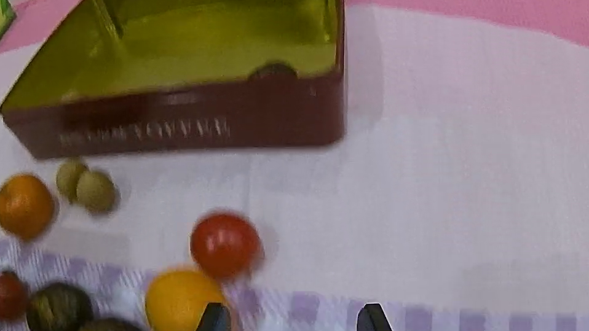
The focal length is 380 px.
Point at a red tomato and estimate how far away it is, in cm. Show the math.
Pixel: (225, 244)
Edges: (194, 258), (255, 231)
Span in the image = sqrt((255 - 194)^2 + (258 - 231)^2) = 67 px
Actual span: about 2.9 cm
Distance = focal length * actual span / span in the image = 380 * 2.9 / 67 = 16.4 cm
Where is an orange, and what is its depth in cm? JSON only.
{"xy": [23, 202], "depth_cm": 18.2}
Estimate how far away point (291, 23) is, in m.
0.271
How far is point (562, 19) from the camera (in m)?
0.253
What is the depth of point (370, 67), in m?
0.234
